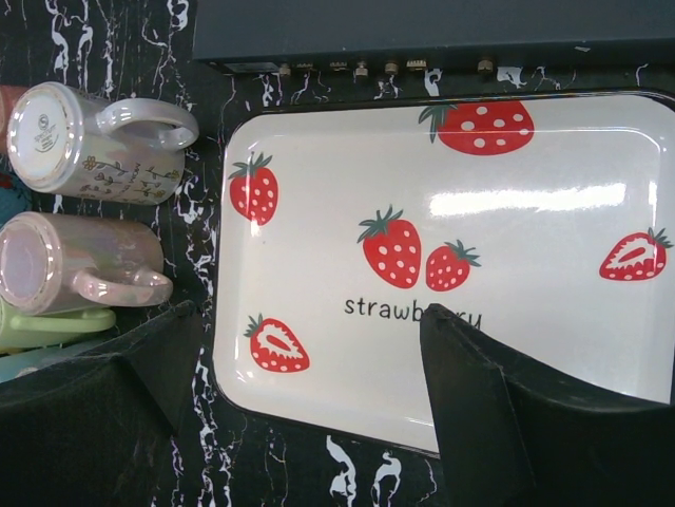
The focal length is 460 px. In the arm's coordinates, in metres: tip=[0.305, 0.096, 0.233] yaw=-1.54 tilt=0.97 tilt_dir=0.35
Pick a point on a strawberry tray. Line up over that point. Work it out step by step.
Strawberry tray: at (538, 317)
Going straight down, the gripper lands at: (439, 287)
Gap right in the picture ≈ 0.069 m
Gap up in the picture ≈ -0.020 m
Picture right, in the arm's axes = (cos(yaw), sin(yaw)) = (cos(-1.54), sin(-1.54)) = (0.031, -1.000)
Picture up, in the arm's axes = (-sin(yaw), cos(yaw)) = (1.000, 0.031)
Move = gap right * picture right + gap up * picture up = 0.069 * (0.031, -1.000) + (-0.020) * (1.000, 0.031) = (-0.018, -0.070) m
Target = tip + move = (0.305, 0.096) + (-0.018, -0.070) = (0.287, 0.026) m
Length of the move = sqrt((-0.018)^2 + (-0.070)^2) = 0.072 m
Lined up already (within 0.02 m)? 0.072 >= 0.02, so no
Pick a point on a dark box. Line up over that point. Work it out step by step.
Dark box: at (475, 26)
Going straight down, the gripper lands at: (439, 287)
Gap right in the picture ≈ 0.035 m
Gap up in the picture ≈ 0.172 m
Picture right, in the arm's axes = (cos(yaw), sin(yaw)) = (cos(-1.54), sin(-1.54)) = (0.031, -1.000)
Picture up, in the arm's axes = (-sin(yaw), cos(yaw)) = (1.000, 0.031)
Move = gap right * picture right + gap up * picture up = 0.035 * (0.031, -1.000) + 0.172 * (1.000, 0.031) = (0.173, -0.030) m
Target = tip + move = (0.305, 0.096) + (0.173, -0.030) = (0.478, 0.066) m
Length of the move = sqrt(0.173^2 + (-0.030)^2) = 0.176 m
Lined up already (within 0.02 m)? 0.176 >= 0.02, so no
